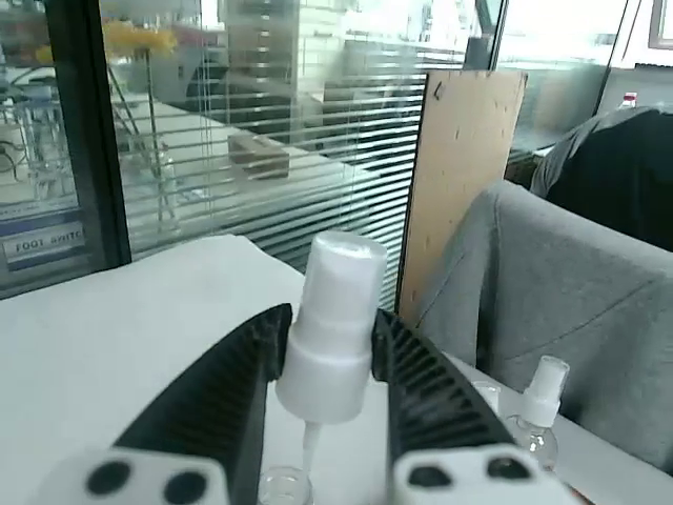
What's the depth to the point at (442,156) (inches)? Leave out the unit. 39.8
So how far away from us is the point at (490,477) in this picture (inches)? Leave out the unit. 2.9
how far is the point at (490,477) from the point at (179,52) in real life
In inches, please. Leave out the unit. 27.3
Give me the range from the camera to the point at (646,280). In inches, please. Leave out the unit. 13.9
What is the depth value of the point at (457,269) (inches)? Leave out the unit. 19.7
